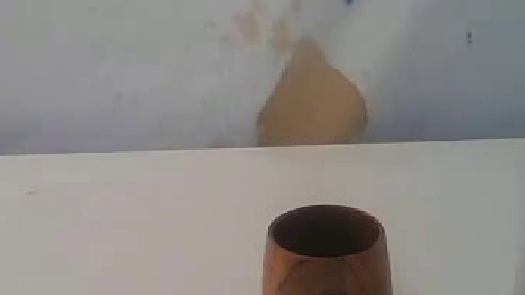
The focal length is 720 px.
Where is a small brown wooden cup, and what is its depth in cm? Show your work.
Location: (325, 273)
Edges: (263, 286), (390, 286)
Size in pixels = 390 - 263 = 127 px
Real size ≈ 7.0 cm
Depth = focal length × real size / size in pixels = 720 × 7.0 / 127 = 39.7 cm
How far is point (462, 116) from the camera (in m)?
0.739
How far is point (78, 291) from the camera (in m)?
0.522
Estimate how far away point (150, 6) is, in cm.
73.5
